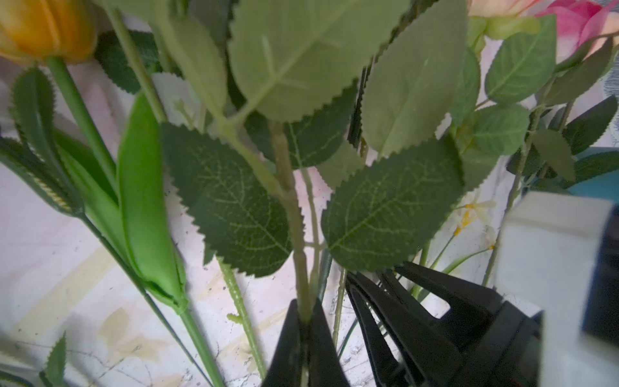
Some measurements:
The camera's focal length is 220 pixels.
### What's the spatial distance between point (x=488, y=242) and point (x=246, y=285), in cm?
around 27.1 centimeters

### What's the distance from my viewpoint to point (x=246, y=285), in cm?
around 14.1 centimeters

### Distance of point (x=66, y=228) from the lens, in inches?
around 4.0 inches

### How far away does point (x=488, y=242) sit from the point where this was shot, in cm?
around 24.9 centimeters

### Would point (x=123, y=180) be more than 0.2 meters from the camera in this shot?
no

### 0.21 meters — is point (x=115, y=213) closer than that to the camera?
yes

